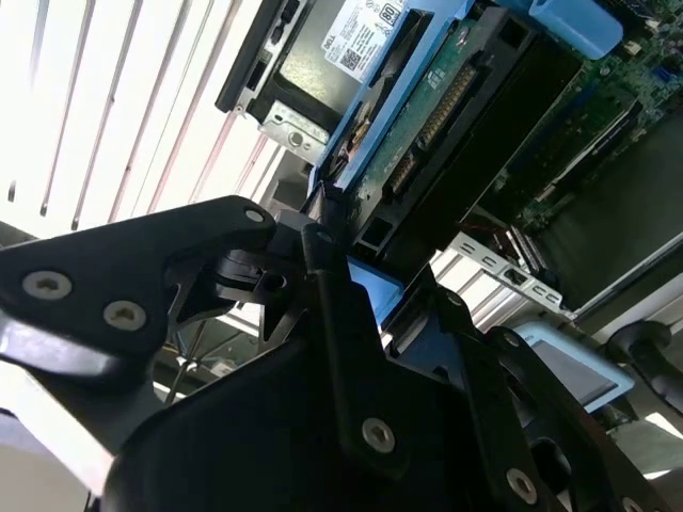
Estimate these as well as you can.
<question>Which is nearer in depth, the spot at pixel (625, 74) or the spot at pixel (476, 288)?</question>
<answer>The spot at pixel (625, 74)</answer>
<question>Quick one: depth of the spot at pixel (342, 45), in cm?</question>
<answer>26.3 centimeters</answer>
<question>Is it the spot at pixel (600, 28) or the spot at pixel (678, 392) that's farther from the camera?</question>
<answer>The spot at pixel (678, 392)</answer>
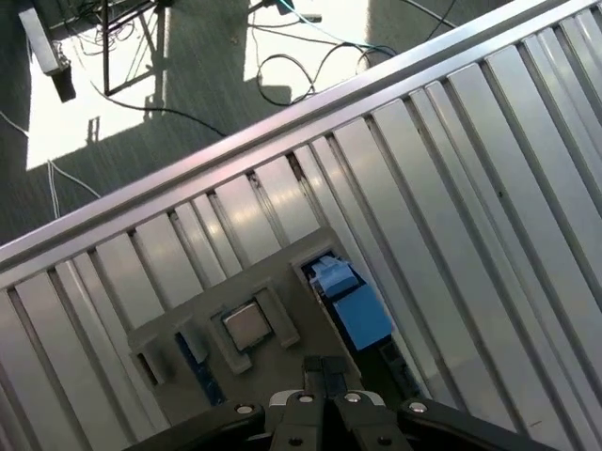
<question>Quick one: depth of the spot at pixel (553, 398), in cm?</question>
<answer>33.9 centimeters</answer>
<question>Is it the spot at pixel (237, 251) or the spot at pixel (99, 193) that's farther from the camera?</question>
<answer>The spot at pixel (99, 193)</answer>
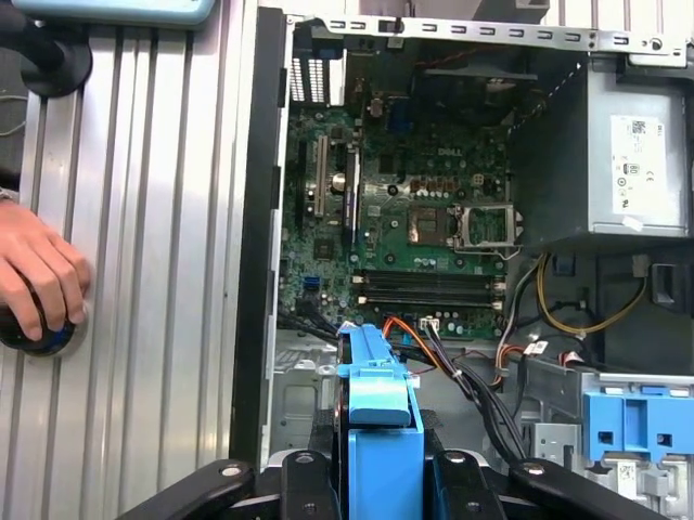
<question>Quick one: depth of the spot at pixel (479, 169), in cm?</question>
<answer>46.9 centimeters</answer>
